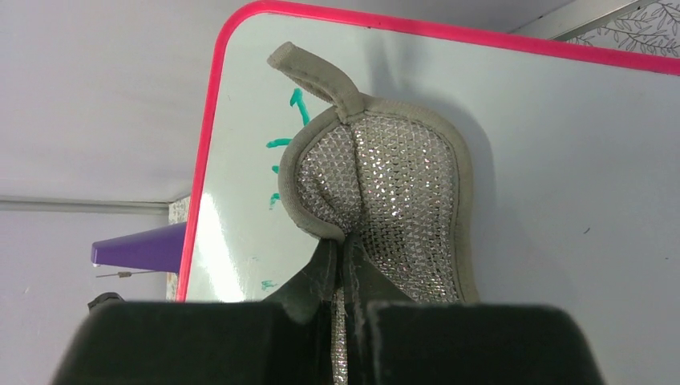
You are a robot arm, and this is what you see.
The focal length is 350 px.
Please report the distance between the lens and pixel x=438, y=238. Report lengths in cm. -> 14.0 cm
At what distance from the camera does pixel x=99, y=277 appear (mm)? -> 854 mm
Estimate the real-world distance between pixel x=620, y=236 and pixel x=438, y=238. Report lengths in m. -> 0.077 m
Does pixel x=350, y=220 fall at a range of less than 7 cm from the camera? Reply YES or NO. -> NO
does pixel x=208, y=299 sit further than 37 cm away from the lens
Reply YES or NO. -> NO
